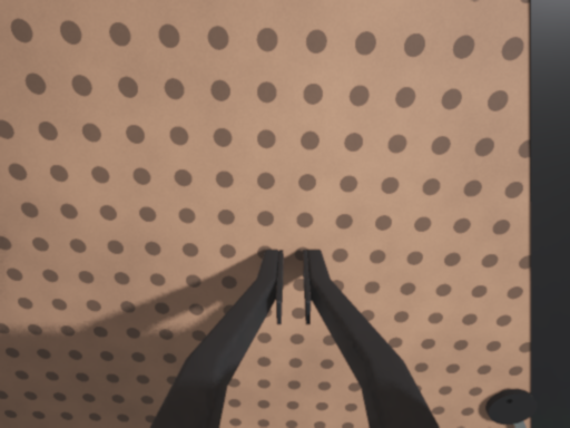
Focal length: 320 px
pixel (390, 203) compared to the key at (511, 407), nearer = pixel (390, 203)
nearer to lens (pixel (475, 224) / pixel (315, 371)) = pixel (475, 224)
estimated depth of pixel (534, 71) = 12 cm
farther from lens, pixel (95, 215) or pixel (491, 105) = pixel (95, 215)
